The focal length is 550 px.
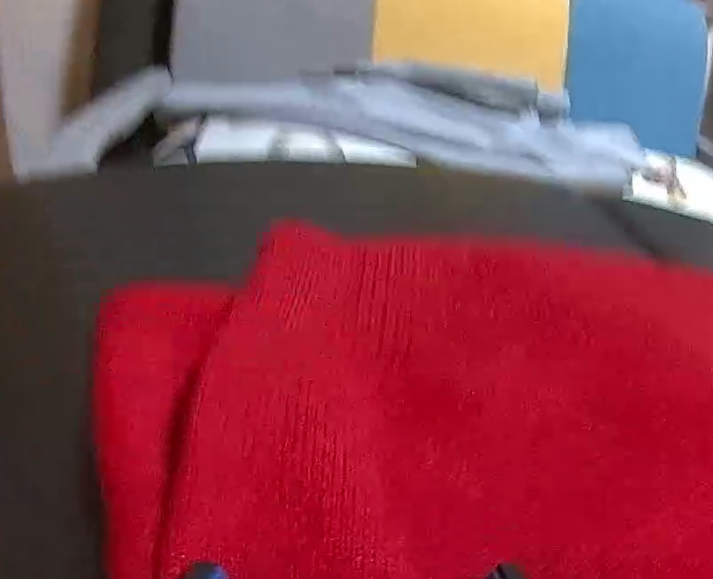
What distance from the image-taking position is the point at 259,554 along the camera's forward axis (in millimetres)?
114

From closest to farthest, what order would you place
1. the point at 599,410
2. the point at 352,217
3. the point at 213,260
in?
the point at 599,410 → the point at 213,260 → the point at 352,217

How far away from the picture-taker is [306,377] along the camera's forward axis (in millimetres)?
165

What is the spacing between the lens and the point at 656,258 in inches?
14.67

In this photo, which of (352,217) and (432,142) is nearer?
(352,217)

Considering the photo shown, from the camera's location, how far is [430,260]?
22.3 centimetres

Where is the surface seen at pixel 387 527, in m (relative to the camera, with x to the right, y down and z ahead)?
(0.008, 0.057, 0.124)

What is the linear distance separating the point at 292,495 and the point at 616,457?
100 mm

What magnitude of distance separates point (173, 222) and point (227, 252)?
0.201ft

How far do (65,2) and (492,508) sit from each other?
140.8cm

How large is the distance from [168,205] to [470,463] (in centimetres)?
29.0

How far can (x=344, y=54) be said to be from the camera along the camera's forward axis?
949mm

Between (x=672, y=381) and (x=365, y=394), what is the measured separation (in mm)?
115

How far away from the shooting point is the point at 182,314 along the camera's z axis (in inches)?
8.03

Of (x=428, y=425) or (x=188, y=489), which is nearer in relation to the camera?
(x=188, y=489)

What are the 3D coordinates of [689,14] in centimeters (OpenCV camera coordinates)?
(74.2, -69.3, 97.8)

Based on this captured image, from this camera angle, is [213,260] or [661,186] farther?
[661,186]

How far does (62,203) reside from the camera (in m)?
0.368

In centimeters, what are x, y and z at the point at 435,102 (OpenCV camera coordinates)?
(12.6, -31.4, 85.9)

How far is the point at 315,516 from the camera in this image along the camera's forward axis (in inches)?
4.82

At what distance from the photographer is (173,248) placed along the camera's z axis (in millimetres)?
305

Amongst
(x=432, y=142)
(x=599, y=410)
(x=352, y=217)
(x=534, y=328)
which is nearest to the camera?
(x=599, y=410)

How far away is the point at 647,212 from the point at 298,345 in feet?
1.380
